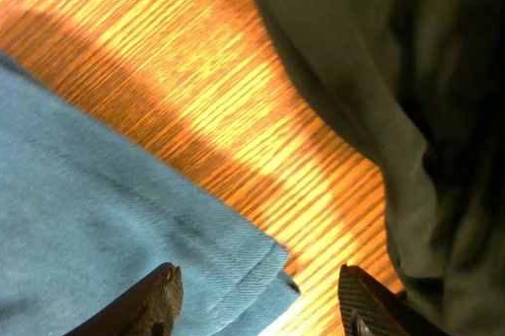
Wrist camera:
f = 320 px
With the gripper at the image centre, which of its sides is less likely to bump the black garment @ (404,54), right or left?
left
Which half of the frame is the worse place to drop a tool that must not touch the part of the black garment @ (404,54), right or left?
right
